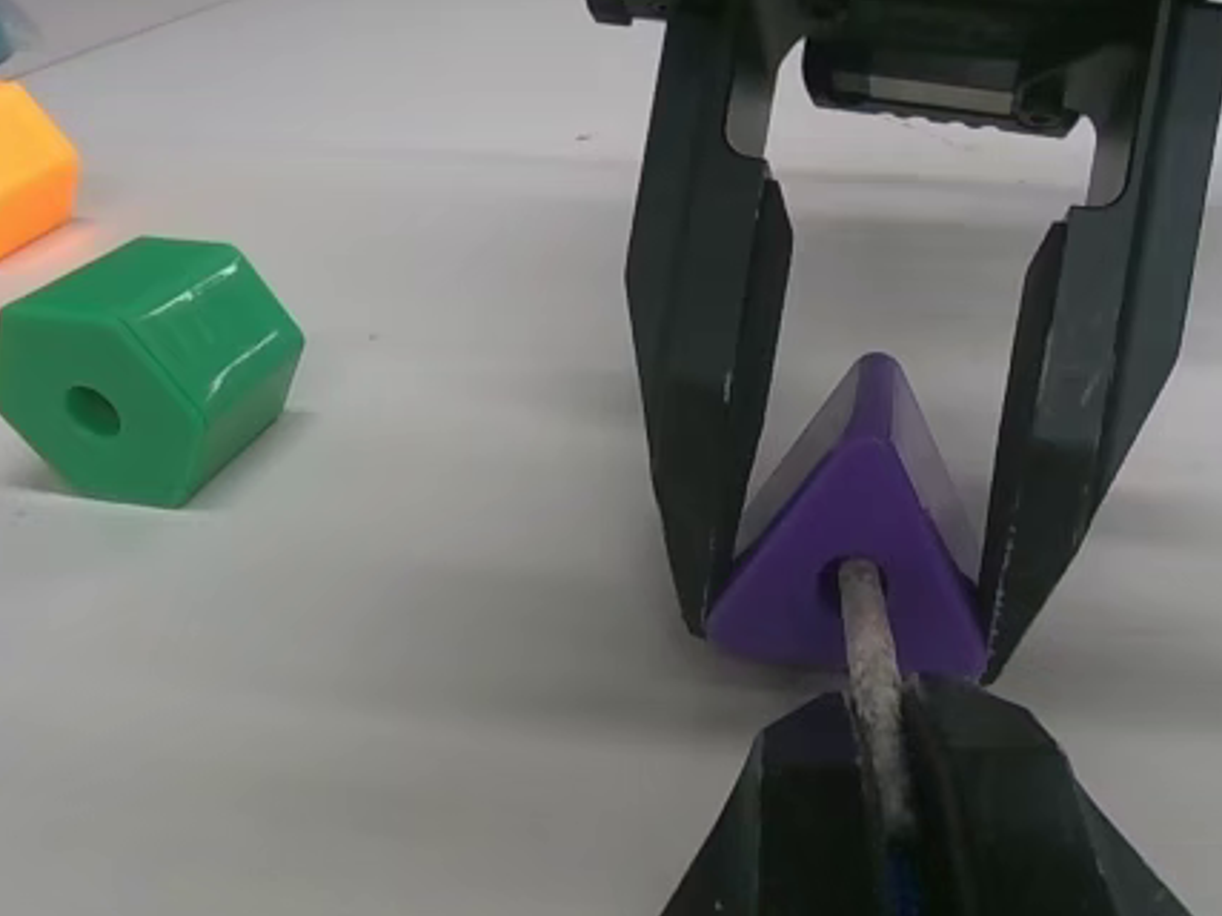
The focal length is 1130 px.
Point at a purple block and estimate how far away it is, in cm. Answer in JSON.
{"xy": [854, 516], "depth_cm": 11.6}
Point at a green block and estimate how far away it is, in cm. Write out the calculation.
Position in the image: (141, 367)
Endpoints: (41, 455), (247, 264)
Size in the image = sqrt((247 - 41)**2 + (455 - 264)**2) = 281 px
Real size ~ 3.9 cm
Depth = focal length * real size / size in the image = 1130 * 3.9 / 281 = 15.7 cm
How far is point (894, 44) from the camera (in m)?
0.138
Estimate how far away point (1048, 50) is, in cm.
13.2
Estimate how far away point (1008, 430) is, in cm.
12.3
